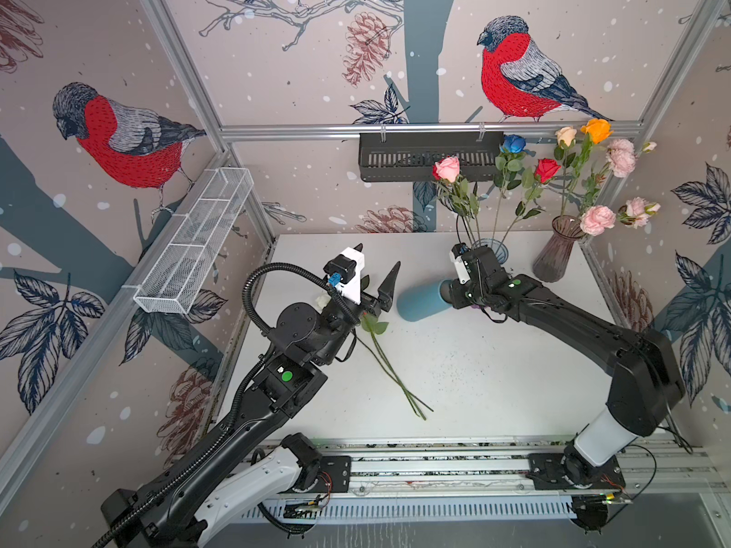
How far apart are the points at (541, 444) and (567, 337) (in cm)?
33.7
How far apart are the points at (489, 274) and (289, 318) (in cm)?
38.8
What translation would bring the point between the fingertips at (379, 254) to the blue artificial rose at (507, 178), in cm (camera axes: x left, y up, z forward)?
-31.0, 20.8, 26.9
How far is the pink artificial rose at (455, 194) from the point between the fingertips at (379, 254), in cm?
33.7
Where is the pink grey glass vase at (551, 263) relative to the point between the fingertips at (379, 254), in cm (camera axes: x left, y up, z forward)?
-50.8, -1.6, 46.9
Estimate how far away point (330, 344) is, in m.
0.515
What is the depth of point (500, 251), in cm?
92.1
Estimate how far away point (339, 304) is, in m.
0.483
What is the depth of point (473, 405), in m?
0.852
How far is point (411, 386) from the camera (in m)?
0.883
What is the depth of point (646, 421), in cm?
45.3
